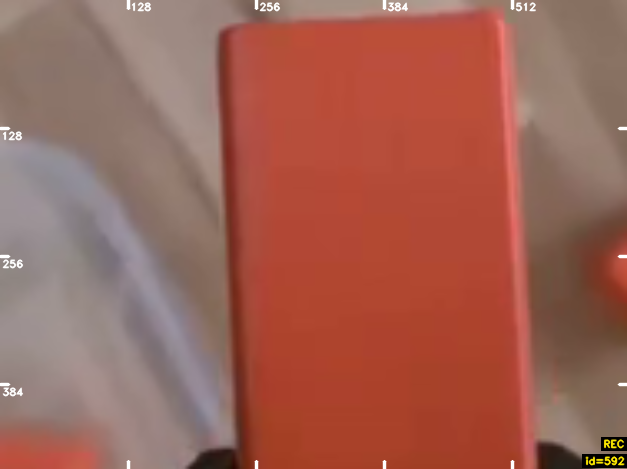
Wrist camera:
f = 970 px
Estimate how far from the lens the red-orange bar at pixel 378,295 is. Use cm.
9.5

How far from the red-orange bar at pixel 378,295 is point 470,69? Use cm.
2.4

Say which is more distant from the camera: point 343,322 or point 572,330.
point 572,330

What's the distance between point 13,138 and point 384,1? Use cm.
11.5

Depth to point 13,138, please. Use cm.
28.5

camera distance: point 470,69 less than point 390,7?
yes

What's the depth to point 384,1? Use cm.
28.5

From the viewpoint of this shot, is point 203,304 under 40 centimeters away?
yes

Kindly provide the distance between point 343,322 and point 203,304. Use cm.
19.0

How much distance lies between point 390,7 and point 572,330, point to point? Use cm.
10.7

